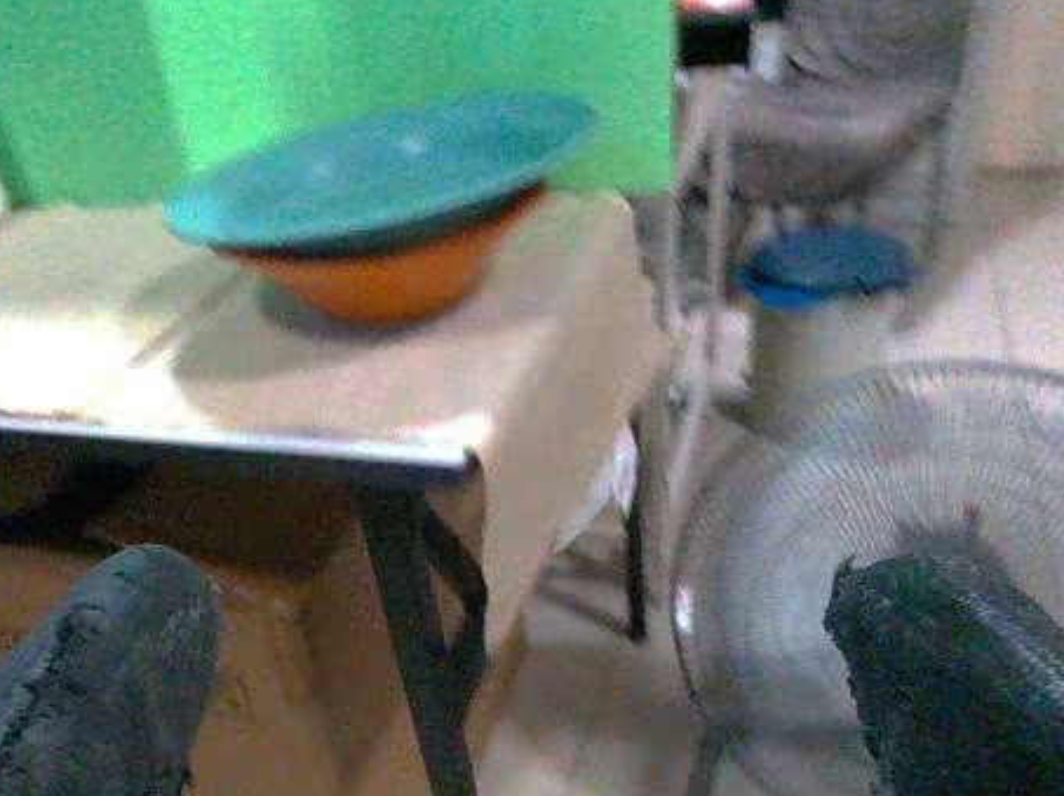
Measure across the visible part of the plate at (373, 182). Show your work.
Real size ~ 19.9 cm
Edge pixels: (177, 232), (589, 129)
Size in pixels = sqrt((589 - 177)**2 + (232 - 129)**2) = 425 px
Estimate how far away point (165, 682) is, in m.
0.084
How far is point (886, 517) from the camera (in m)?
0.756
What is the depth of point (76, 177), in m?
0.731
